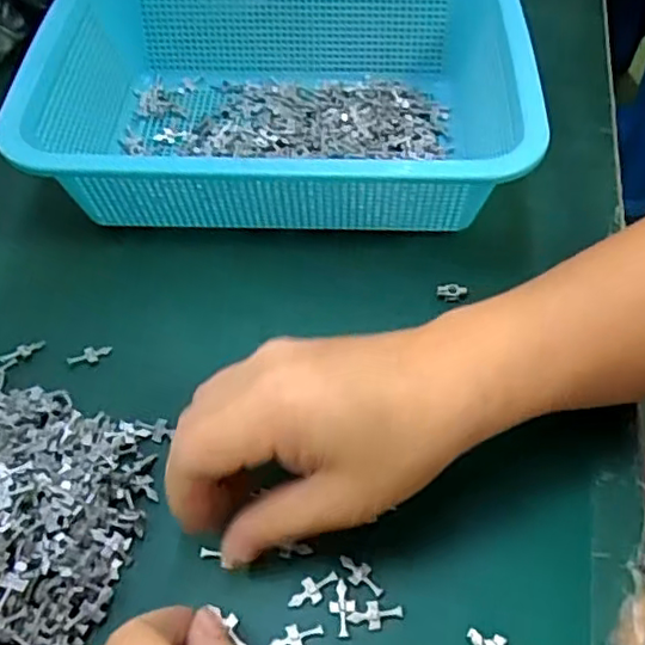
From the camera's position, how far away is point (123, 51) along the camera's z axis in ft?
1.515

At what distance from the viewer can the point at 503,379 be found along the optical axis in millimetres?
252

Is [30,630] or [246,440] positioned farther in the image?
[30,630]

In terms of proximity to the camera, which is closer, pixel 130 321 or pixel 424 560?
pixel 424 560

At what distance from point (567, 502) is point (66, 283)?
274 mm

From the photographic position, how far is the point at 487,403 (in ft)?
0.826

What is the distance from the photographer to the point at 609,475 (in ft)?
1.029

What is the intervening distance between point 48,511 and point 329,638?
0.396ft

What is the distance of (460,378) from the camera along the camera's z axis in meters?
0.251

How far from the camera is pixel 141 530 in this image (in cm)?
29.9

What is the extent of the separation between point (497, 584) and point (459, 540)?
0.077 feet

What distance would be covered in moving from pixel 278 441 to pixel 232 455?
0.017m

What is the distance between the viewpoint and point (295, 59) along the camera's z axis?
0.474 metres

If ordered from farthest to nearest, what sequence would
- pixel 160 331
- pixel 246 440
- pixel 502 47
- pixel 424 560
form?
pixel 502 47
pixel 160 331
pixel 424 560
pixel 246 440

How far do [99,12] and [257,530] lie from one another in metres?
0.342

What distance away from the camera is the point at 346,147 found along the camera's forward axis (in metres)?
0.419

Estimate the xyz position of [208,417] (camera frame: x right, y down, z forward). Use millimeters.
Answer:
(-41, 34, 255)

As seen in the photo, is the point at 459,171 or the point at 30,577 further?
the point at 459,171

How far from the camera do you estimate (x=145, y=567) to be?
0.294m

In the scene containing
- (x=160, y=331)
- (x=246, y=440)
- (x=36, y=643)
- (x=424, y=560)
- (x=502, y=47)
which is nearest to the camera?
(x=246, y=440)

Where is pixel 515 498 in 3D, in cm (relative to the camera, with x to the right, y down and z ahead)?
(8.6, 7.8, 31.6)

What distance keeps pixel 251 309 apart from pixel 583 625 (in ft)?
0.691

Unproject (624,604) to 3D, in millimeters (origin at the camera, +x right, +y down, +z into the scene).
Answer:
(120, 112, 281)
